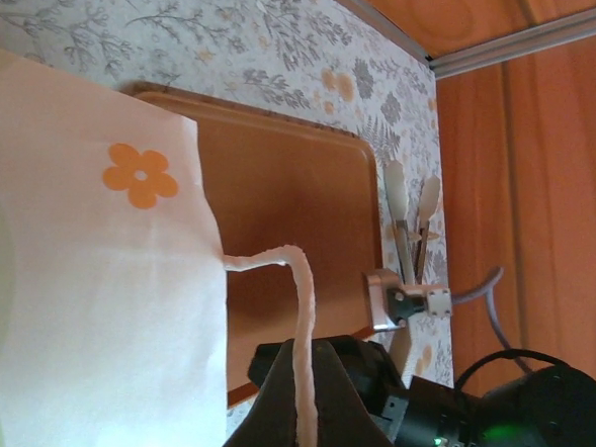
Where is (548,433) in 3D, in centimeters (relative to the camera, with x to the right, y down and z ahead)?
(13.5, 11.3, 21.1)

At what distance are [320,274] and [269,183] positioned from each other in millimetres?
130

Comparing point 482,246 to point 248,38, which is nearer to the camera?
point 248,38

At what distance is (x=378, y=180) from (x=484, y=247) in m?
0.349

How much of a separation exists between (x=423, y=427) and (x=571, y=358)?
2.063ft

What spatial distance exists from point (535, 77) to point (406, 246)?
43.9 centimetres

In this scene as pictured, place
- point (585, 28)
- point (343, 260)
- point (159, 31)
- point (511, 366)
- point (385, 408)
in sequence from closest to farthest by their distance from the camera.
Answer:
point (385, 408)
point (159, 31)
point (343, 260)
point (585, 28)
point (511, 366)

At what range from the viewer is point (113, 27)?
29.9cm

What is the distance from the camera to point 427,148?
0.761m

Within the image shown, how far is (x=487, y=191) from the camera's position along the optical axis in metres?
0.804

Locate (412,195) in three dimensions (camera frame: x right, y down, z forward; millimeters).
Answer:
(202, -49, 696)

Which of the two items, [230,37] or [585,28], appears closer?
[230,37]

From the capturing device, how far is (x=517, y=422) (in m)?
0.223

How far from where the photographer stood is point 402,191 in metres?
0.623

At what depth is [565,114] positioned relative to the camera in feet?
2.367

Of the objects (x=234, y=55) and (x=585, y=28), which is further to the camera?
(x=585, y=28)

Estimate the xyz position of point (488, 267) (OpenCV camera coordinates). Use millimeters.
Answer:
(388, 90, 801)

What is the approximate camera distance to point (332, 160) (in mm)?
506

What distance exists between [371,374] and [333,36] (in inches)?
17.55

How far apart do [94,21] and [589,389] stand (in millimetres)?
407

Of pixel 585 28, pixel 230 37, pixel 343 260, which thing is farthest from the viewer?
pixel 585 28

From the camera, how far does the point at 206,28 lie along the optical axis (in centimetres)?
36.7

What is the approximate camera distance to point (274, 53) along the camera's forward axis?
43.8cm
